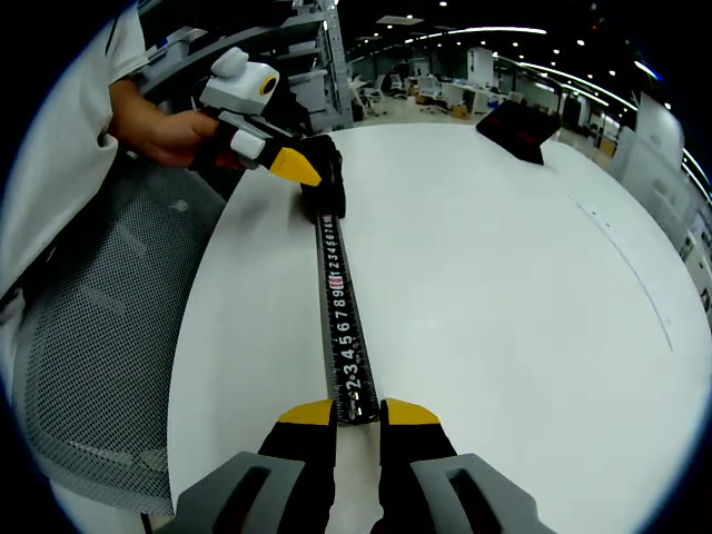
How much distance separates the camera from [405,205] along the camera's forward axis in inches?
10.17

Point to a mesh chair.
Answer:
(106,335)

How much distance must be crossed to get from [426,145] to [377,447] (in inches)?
18.79

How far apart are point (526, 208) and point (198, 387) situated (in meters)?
0.412

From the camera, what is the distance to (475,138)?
440 millimetres

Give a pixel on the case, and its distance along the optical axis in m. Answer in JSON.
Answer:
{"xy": [325, 193], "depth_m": 0.227}

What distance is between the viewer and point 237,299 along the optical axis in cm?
19.3

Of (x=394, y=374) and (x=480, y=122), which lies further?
(x=480, y=122)

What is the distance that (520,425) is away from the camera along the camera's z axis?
0.349 feet

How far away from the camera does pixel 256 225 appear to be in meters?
0.265

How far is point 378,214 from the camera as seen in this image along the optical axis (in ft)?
0.820

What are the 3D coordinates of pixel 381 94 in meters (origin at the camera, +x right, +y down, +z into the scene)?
(0.418, -3.610, 3.444)

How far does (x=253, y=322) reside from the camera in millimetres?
177

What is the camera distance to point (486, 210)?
0.246m

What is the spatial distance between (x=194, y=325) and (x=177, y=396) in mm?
70

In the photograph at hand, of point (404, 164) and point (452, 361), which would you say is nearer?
point (452, 361)

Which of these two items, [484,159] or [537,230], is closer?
[537,230]

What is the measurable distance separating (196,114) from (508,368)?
0.382 metres

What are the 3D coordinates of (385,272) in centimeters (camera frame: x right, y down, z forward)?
(2.2, -0.8, 19.8)

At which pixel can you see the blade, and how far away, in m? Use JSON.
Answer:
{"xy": [339, 323], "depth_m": 0.155}
